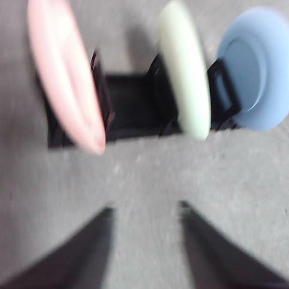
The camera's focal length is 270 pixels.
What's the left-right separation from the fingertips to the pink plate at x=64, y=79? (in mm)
75 mm left.
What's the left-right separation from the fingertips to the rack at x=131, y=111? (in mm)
28 mm left.
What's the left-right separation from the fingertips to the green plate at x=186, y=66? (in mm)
45 mm right.
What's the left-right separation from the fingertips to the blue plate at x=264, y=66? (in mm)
167 mm right.
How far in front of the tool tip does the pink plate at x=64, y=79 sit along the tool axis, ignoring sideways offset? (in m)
0.144 m.
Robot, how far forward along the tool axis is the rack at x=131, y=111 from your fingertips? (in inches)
13.7 in.
